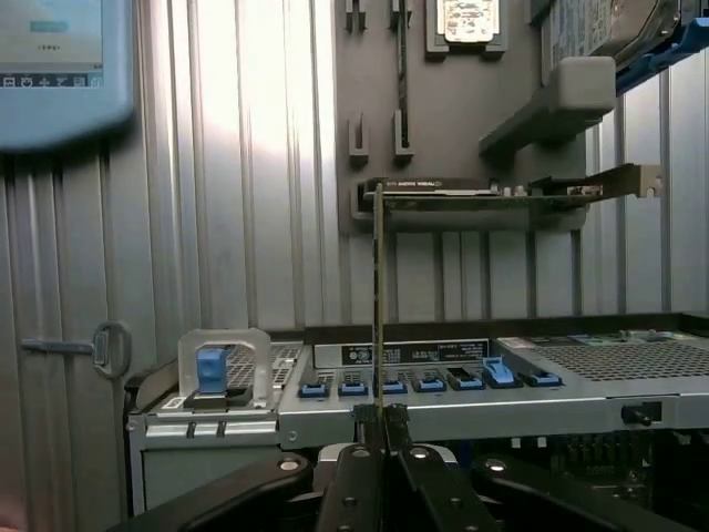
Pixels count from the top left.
Input: Which of point (644, 398) and point (100, 147) is at the greater distance from the camera?
Output: Point (100, 147)
Input: Is point (239, 425) more in the foreground than point (315, 325)?
Output: Yes
Input: Along the viewing direction, how far away is point (115, 348) (cm)?
Output: Approx. 36.3 centimeters
Input: How far is point (644, 398) located from point (100, 147) (cm)?
Output: Approx. 41.7 centimeters
Input: How far back from the lens is point (67, 449) (cm)?
Output: Approx. 36.9 centimeters
